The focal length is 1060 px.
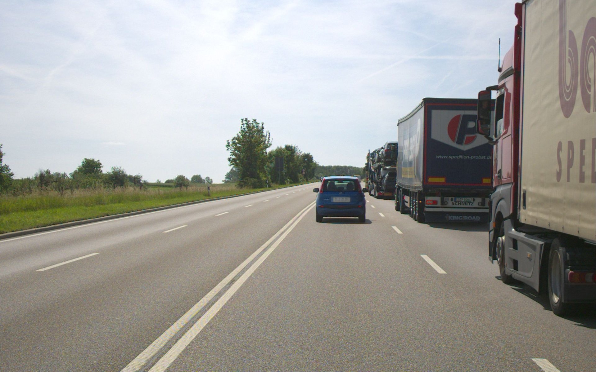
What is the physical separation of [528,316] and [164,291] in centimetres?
494

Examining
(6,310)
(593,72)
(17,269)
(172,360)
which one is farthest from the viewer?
(17,269)

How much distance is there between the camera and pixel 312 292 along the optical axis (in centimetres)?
1416

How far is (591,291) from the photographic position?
10681 mm

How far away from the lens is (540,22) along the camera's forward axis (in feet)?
42.9

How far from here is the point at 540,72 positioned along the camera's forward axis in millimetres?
13130

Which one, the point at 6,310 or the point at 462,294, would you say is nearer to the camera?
the point at 6,310

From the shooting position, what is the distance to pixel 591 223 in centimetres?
1036

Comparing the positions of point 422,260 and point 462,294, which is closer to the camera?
point 462,294

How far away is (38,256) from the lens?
20.2 metres

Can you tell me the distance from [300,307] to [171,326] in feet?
6.72

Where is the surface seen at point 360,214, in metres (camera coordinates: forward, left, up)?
(34.30, -2.09, -1.05)

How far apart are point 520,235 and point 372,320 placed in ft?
12.2

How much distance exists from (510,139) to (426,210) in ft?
68.4

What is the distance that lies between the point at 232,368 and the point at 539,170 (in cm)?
601

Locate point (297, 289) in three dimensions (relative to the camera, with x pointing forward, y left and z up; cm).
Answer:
(1443, -2, -144)

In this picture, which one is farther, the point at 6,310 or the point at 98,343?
the point at 6,310

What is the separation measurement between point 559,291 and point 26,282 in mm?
7572

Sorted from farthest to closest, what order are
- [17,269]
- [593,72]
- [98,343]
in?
1. [17,269]
2. [593,72]
3. [98,343]

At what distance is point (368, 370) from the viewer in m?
8.44

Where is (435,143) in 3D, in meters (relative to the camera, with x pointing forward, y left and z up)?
(32.15, -4.20, 1.18)

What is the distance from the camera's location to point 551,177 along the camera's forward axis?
12.3 metres

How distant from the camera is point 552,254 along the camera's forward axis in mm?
12129
